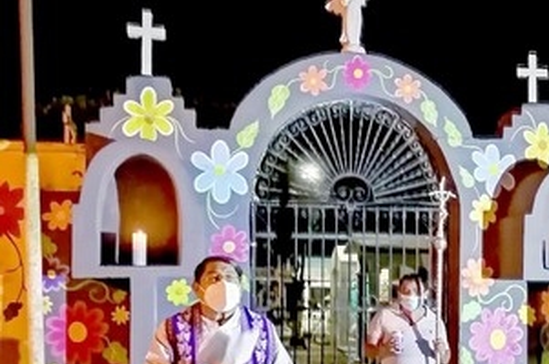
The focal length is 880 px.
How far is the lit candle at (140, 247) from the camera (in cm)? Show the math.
Endpoints: (139, 228), (139, 266)
True size ≈ 30.6 cm
Size in pixels = 266 - 228 = 38 px
Distance from the camera = focal length × true size / size in pixels = 880 × 30.6 / 38 = 708.6 cm
